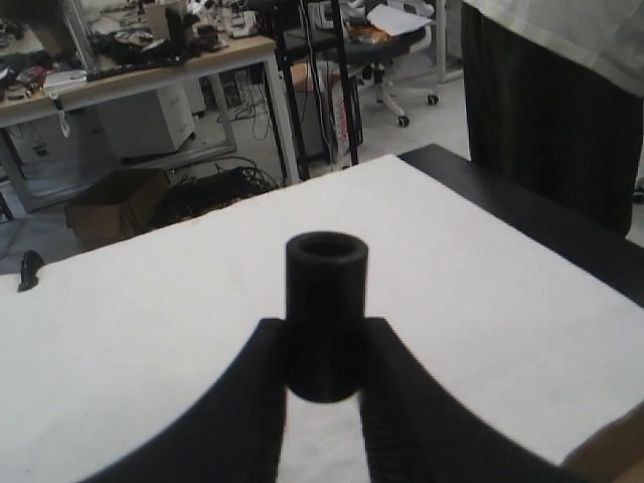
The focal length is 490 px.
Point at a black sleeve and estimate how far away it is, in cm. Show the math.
Pixel: (326, 292)
Opposite edges: (324, 403), (327, 232)
Apparent size = sqrt((327 - 324)^2 + (403 - 232)^2) = 171 px
Real size: about 3.8 cm
Depth = focal length * real size / apparent size = 490 * 3.8 / 171 = 10.9 cm
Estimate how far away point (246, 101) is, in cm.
352.6
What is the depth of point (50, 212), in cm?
258.6
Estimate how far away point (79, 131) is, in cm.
334.1
